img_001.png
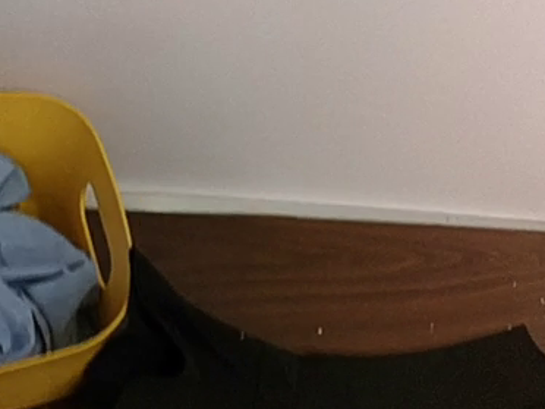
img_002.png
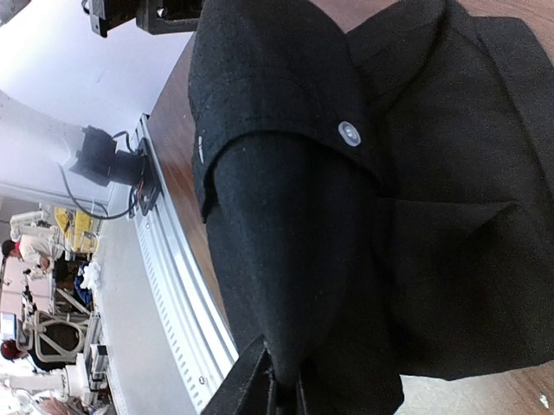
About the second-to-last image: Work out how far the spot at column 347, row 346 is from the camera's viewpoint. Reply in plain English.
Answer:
The depth is 445 millimeters.
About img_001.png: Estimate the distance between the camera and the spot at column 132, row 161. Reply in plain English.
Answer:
Around 444 millimeters.
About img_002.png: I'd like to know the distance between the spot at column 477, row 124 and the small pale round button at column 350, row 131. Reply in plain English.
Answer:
90 millimeters
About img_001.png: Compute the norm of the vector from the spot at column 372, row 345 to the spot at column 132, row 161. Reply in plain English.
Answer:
~287 millimeters
